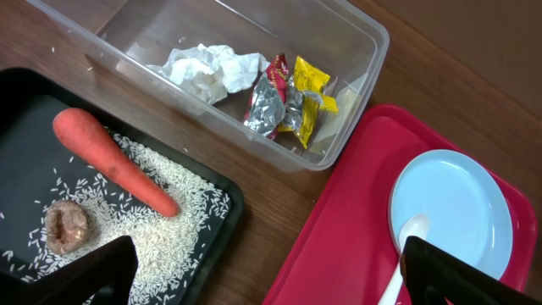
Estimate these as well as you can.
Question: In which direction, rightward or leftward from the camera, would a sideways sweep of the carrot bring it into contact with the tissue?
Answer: Rightward

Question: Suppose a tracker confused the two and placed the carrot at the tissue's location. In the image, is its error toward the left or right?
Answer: Right

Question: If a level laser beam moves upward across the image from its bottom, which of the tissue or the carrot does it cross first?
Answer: The carrot

